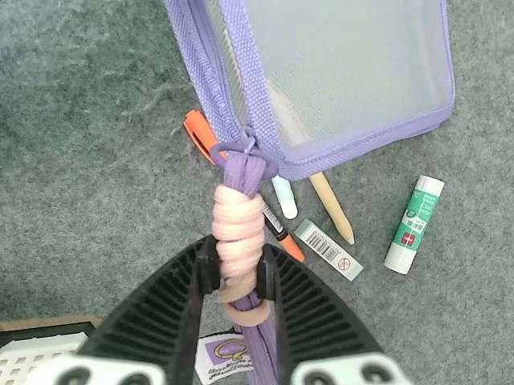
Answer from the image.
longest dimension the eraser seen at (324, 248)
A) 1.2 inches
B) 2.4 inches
B) 2.4 inches
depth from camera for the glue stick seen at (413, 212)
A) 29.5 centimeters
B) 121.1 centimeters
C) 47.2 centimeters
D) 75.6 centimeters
A) 29.5 centimeters
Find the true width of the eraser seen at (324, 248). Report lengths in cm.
1.6 centimeters
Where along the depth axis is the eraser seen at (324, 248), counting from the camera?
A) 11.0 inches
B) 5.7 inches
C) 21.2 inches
A) 11.0 inches
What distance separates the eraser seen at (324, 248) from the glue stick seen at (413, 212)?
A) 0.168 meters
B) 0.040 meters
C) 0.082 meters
C) 0.082 meters
